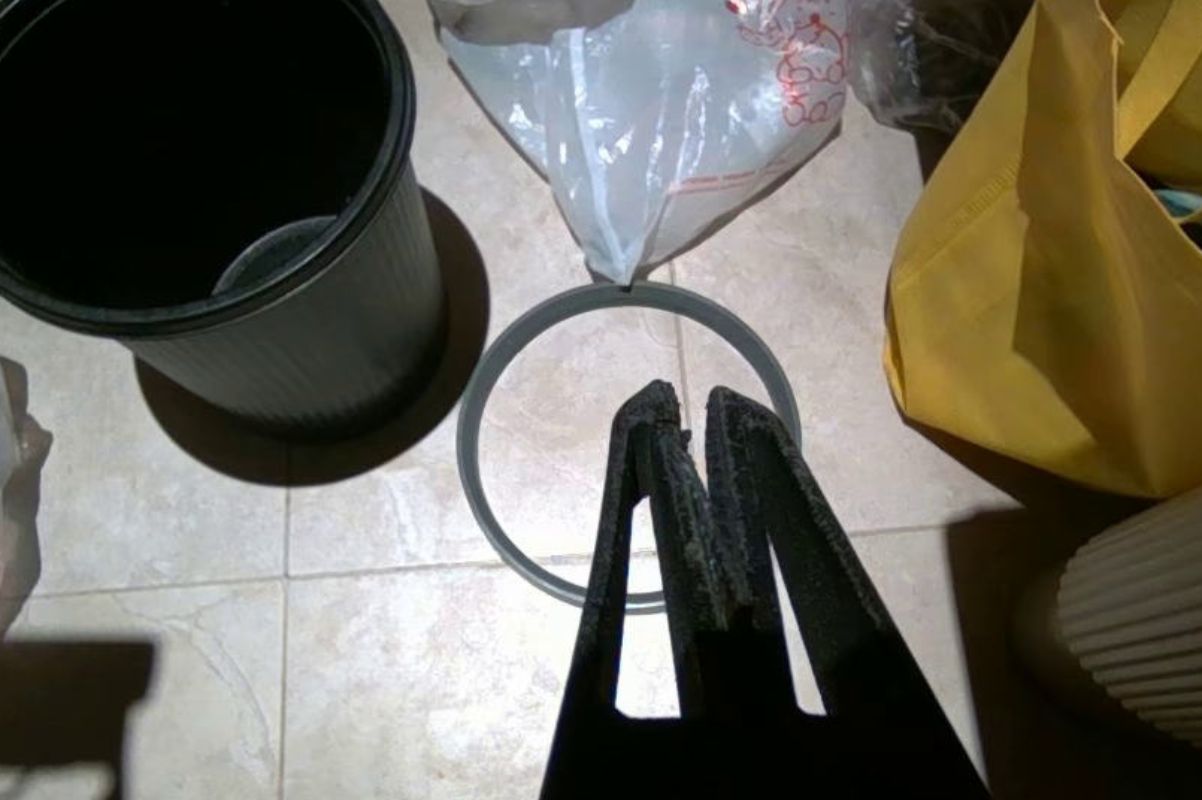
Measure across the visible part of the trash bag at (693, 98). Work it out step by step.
Physical size ≈ 29.3 cm
Edge pixels: (478, 98), (844, 98)
Size in the image = 844 - 478 = 366 px
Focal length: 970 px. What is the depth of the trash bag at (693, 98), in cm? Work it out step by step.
Depth = focal length × physical size / size in the image = 970 × 29.3 / 366 = 77.7 cm
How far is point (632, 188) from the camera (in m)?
0.728
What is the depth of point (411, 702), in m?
0.658
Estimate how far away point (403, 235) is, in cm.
61.6
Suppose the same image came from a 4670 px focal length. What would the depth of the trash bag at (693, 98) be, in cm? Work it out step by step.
Depth = focal length × physical size / size in the image = 4670 × 29.3 / 366 = 373.9 cm
